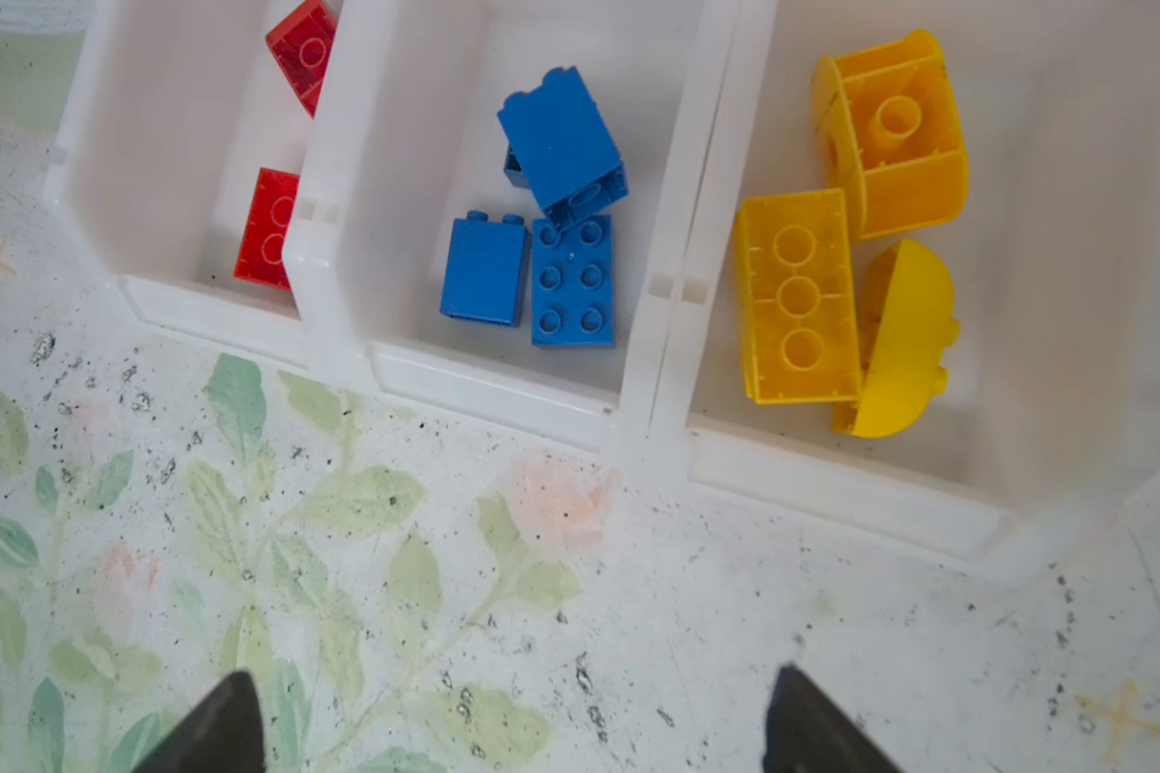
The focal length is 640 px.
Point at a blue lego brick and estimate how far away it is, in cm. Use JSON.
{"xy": [571, 260], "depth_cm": 25.2}
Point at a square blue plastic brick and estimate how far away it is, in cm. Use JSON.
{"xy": [552, 124], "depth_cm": 22.2}
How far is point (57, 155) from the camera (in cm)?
24.9
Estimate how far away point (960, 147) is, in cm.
20.1
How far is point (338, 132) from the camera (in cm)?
21.8
